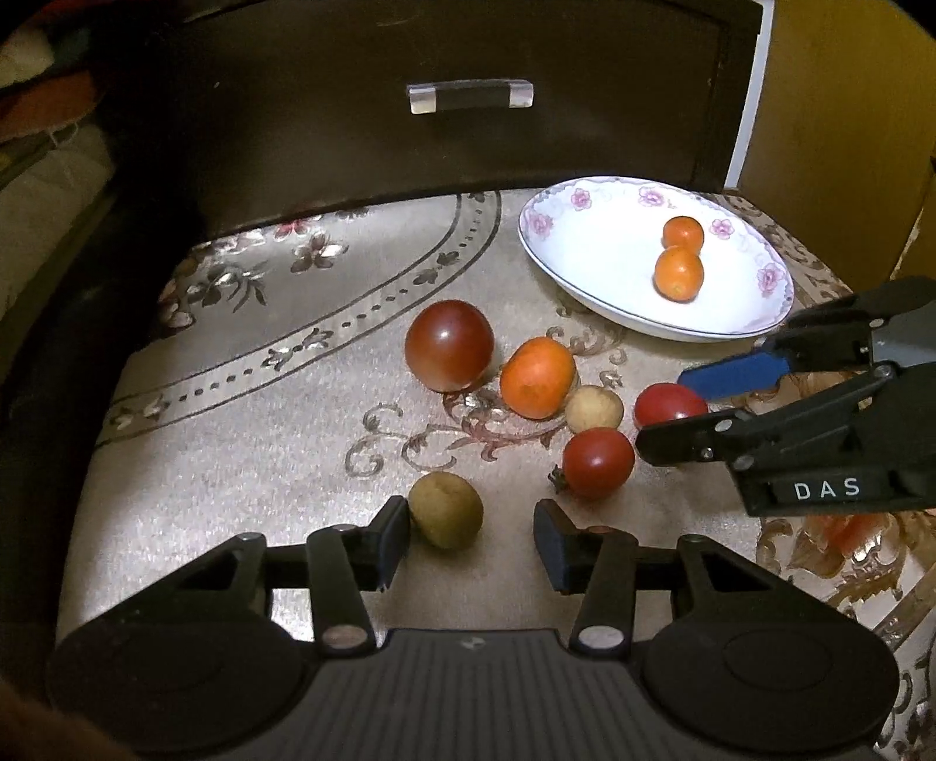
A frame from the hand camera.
Question: Which one is less deep in the scene, the small round brown-green fruit near (x=446, y=511) or the big dark red tomato near (x=448, y=345)?
Answer: the small round brown-green fruit

Question: Which is the far one, the pale tan round fruit near (x=594, y=408) or the white floral-rimmed plate near (x=561, y=257)?
Answer: the white floral-rimmed plate

Question: Determine the physical width of the small round brown-green fruit near (x=446, y=511). Answer in m.
Answer: around 0.025 m

Question: Distance of the larger orange citrus near (x=537, y=377) from the lens, in m?
Answer: around 0.176 m

Question: I need the width of the larger orange citrus near (x=537, y=377). Answer in m.
Answer: around 0.029 m

